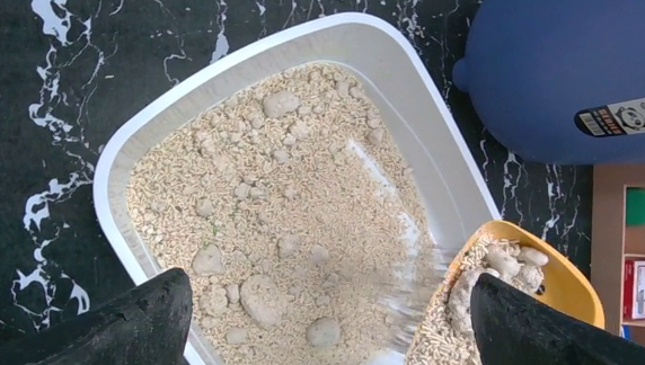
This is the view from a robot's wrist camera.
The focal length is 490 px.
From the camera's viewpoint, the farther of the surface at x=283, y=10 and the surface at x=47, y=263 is the surface at x=283, y=10.
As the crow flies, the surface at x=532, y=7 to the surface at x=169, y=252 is 350 mm.
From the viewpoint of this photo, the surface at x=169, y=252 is 382 mm away.
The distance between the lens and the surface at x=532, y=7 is 397 mm.
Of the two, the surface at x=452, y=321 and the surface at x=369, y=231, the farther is the surface at x=369, y=231.
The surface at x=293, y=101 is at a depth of 418 mm.
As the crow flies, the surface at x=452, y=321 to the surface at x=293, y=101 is 240 mm.
